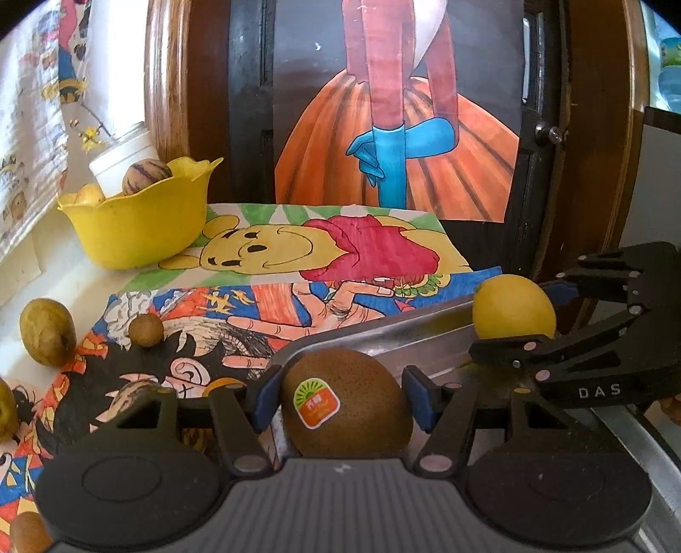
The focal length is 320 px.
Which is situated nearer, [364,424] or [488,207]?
[364,424]

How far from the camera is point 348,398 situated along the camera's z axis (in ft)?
0.395

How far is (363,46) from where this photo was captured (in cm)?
50.7

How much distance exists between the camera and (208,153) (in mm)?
489

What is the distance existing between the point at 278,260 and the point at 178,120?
296 millimetres

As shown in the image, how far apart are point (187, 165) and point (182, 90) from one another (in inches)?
5.04

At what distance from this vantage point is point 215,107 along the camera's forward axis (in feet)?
1.589

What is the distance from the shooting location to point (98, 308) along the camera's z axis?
0.783ft

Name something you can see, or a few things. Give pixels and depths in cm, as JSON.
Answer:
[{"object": "steel tray", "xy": [383, 335], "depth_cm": 21.2}, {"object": "brown kiwi", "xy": [353, 408], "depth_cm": 11.8}, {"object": "yellow bowl", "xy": [136, 225], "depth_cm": 25.9}, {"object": "lemon", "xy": [513, 307], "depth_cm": 16.6}]

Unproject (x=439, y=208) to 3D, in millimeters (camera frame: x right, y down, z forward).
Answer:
(235, -211, 724)

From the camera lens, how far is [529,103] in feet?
1.914

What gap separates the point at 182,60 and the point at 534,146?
80.8cm

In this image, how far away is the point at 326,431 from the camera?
11.6cm

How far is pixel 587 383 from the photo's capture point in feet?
0.318

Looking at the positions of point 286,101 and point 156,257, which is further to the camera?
point 286,101

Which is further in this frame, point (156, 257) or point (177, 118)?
point (177, 118)

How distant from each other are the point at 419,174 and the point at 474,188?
15.3cm

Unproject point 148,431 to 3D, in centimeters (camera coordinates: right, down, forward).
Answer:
(-4.9, 3.5, 6.3)
